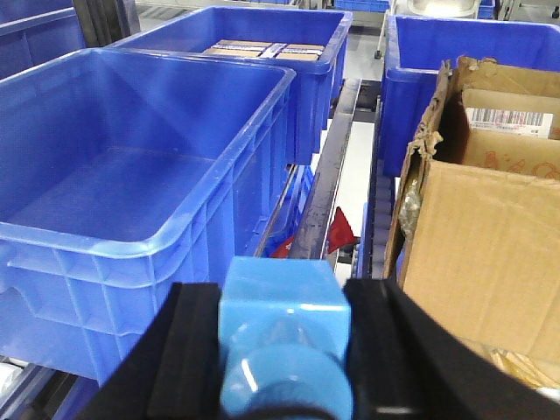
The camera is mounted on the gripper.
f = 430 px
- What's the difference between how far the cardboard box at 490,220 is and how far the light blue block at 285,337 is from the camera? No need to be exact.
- 205 mm
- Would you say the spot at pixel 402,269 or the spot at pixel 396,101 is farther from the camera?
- The spot at pixel 396,101
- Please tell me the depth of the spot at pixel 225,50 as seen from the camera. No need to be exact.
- 1011 mm
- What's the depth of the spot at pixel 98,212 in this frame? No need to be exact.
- 557 mm
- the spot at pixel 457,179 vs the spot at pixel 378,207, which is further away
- The spot at pixel 378,207
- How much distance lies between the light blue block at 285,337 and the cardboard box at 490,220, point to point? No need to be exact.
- 248 mm
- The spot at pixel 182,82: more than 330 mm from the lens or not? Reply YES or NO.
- YES
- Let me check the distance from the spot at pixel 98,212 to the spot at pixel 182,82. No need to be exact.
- 216 mm
